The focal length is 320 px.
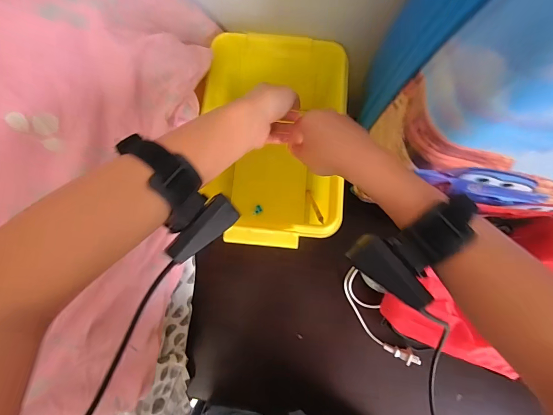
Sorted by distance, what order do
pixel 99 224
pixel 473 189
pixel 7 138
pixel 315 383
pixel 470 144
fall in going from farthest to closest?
pixel 315 383 > pixel 473 189 > pixel 7 138 > pixel 470 144 > pixel 99 224

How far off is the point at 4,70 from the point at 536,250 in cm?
66.7

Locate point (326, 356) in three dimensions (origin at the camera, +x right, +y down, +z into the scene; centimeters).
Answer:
(10.0, 29.7, 64.5)

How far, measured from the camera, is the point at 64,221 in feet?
0.634

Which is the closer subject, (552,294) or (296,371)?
(552,294)

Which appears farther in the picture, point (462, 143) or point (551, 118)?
point (462, 143)

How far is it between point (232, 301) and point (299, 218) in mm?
240

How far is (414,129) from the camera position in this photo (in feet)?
0.979

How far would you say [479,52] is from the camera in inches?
8.83

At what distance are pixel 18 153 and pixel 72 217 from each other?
159mm

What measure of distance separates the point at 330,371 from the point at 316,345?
5.3 centimetres

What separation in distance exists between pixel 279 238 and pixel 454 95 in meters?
0.238

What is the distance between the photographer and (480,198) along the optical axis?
14.66 inches

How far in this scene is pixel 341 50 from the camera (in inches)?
17.65

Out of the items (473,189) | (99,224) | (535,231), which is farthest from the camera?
(535,231)

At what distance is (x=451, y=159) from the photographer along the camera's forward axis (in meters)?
0.291

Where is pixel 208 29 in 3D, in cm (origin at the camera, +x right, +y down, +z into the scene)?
(-9.7, -25.3, 46.0)

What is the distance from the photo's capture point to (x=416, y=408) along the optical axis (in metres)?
0.545

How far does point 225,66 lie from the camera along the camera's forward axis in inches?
19.20

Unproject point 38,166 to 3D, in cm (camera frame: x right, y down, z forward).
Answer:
(-22.3, -3.9, 30.4)

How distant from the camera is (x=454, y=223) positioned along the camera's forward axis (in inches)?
8.96

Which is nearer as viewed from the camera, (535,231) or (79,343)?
(79,343)

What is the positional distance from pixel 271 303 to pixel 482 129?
21.12 inches
